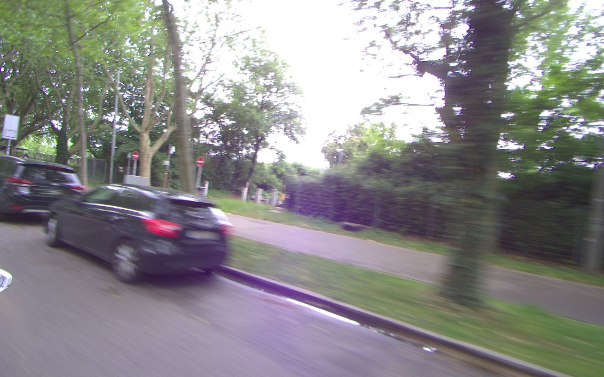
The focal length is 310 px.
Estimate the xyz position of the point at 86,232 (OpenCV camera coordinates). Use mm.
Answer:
(-3746, 584, 5361)

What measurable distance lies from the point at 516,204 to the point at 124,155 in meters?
24.7

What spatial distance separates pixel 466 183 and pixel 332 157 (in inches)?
1812

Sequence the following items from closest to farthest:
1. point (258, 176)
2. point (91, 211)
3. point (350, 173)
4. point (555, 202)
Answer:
point (91, 211), point (555, 202), point (350, 173), point (258, 176)

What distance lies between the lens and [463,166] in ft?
16.7

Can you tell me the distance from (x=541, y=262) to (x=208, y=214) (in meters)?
12.1

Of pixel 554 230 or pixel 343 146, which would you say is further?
pixel 343 146

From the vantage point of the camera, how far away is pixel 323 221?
636 inches

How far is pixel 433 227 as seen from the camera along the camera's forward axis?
1387 cm

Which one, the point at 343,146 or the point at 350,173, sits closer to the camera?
the point at 350,173

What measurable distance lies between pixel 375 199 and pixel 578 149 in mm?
8015

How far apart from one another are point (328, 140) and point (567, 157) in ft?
121

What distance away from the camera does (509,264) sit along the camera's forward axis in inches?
398

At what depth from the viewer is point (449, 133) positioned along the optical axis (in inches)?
210

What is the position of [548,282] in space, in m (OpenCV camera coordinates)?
(6.54, 2.20, 8.27)

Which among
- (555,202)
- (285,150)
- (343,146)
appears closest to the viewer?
(555,202)

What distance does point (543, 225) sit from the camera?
11.7 meters

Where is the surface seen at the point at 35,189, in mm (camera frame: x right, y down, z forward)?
(-6681, -188, 7752)

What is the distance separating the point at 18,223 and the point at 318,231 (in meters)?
9.39

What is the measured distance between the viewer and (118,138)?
2584cm

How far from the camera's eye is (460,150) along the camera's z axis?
4.94 meters

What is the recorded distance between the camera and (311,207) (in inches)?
691
